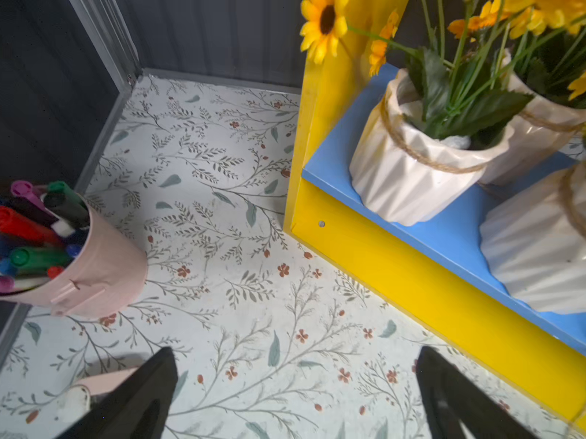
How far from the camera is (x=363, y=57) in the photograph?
0.23 meters

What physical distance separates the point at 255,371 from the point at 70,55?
0.48m

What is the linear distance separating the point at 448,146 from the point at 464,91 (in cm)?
2.8

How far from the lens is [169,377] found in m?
0.09

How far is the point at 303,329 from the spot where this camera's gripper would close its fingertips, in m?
0.22

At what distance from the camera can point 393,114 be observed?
6.11 inches

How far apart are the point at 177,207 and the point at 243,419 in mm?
256

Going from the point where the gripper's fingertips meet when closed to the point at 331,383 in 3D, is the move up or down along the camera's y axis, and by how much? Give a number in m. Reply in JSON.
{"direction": "down", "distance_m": 0.123}

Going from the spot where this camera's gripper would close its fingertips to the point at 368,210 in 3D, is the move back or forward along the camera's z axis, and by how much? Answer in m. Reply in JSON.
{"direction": "forward", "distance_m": 0.118}

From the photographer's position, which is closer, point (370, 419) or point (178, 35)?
point (370, 419)

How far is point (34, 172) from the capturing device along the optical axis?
31.8cm

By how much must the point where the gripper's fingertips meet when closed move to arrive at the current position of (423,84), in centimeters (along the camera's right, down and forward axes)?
(7.9, -12.8, 5.5)

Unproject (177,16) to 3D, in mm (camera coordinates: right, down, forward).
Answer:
(-194, -321, 417)

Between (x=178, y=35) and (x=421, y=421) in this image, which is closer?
(x=421, y=421)

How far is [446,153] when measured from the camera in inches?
5.67

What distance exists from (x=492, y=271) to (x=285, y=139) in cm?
33.2

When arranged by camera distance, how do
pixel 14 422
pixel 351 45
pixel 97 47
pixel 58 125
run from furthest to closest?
pixel 97 47, pixel 58 125, pixel 14 422, pixel 351 45

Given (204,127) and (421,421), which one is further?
(204,127)

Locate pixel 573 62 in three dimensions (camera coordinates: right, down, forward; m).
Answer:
(0.184, -0.097, 0.159)

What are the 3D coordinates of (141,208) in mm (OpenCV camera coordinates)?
(-209, -14, 343)

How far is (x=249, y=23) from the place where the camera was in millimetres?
420

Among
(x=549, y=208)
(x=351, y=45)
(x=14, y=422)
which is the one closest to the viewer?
(x=549, y=208)

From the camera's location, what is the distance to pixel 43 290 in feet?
0.61

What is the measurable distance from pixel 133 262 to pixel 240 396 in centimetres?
18.0

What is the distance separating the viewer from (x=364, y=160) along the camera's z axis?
0.630 feet

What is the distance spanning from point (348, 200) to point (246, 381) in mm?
214

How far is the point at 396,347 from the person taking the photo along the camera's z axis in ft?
0.99
